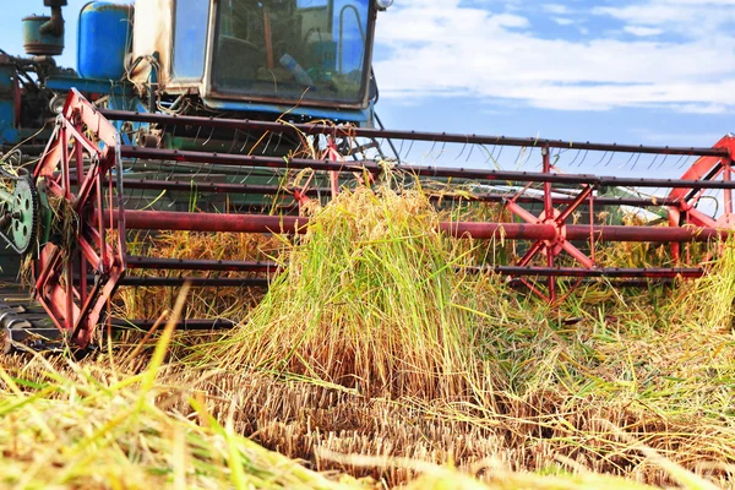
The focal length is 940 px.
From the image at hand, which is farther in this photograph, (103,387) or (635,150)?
(635,150)

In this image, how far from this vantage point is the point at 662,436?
11.5 ft

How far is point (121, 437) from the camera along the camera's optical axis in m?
1.46

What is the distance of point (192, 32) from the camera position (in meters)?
7.23

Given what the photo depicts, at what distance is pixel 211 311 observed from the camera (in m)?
5.23

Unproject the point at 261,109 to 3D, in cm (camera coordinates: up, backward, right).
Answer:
(101, -701, -79)

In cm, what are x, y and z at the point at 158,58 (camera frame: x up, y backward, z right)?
(154, -775, -173)

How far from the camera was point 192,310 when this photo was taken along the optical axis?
17.4ft

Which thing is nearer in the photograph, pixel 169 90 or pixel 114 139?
pixel 114 139

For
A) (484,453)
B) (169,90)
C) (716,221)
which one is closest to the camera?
(484,453)

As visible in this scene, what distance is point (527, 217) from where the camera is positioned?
231 inches

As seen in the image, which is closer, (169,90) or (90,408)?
(90,408)

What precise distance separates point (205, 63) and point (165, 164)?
899 mm

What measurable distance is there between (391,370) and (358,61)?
13.3 feet

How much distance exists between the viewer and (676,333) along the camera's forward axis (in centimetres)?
528

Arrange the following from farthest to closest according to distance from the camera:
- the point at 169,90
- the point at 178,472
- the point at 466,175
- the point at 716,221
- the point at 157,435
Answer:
1. the point at 169,90
2. the point at 716,221
3. the point at 466,175
4. the point at 157,435
5. the point at 178,472

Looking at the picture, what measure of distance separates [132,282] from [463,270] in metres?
1.64

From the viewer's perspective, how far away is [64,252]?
4594 millimetres

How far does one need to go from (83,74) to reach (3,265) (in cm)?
282

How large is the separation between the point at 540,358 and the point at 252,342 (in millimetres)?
1349

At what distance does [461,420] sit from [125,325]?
1963 mm

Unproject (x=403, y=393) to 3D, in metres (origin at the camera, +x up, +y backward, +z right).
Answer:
(-0.62, -3.92, 0.15)

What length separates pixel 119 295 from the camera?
5.50 meters
